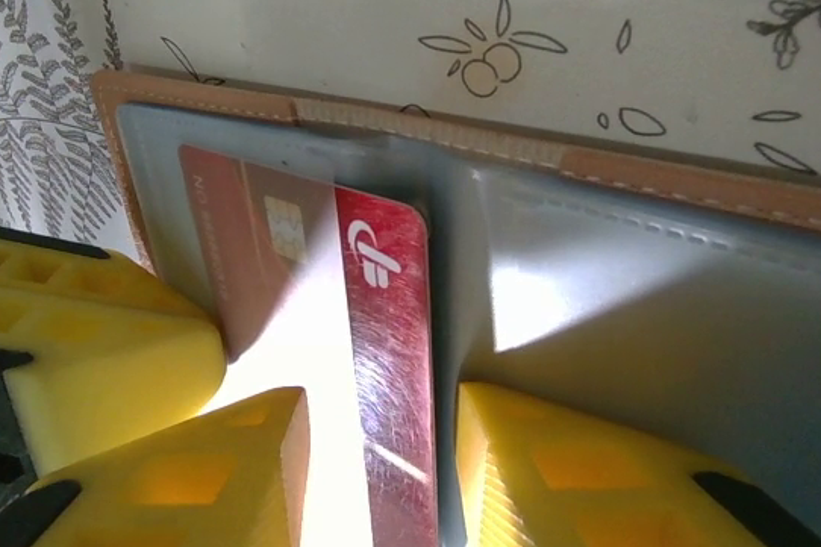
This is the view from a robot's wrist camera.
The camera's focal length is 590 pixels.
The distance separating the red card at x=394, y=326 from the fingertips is 1.5 centimetres.
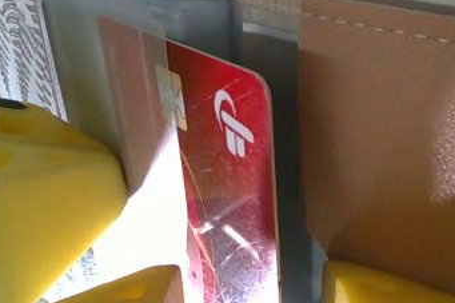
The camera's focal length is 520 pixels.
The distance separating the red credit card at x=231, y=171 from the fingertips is 2.2 centimetres.
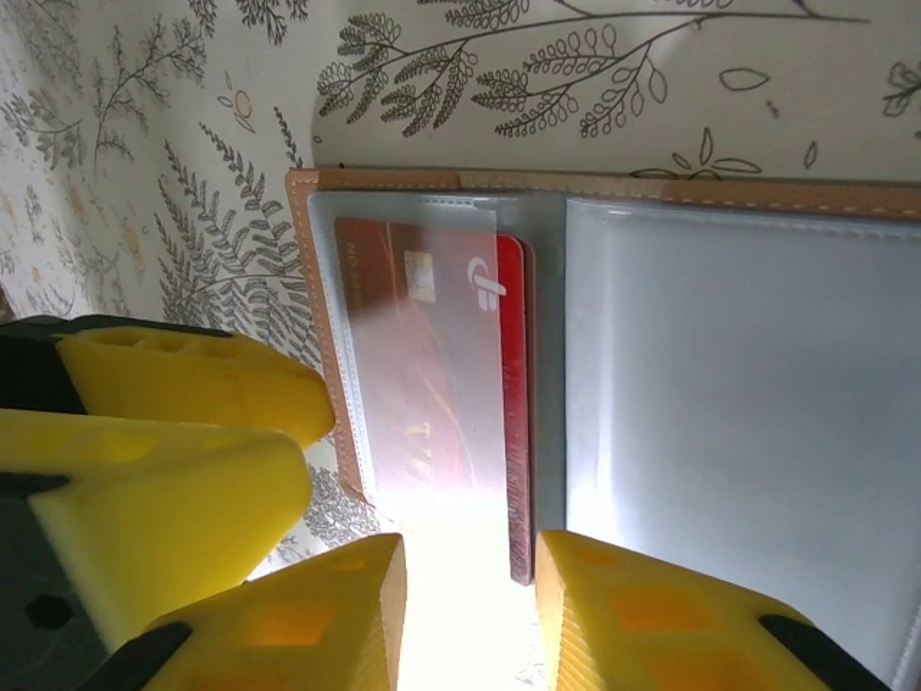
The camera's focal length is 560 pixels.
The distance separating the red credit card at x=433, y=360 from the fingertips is 4.9 centimetres.
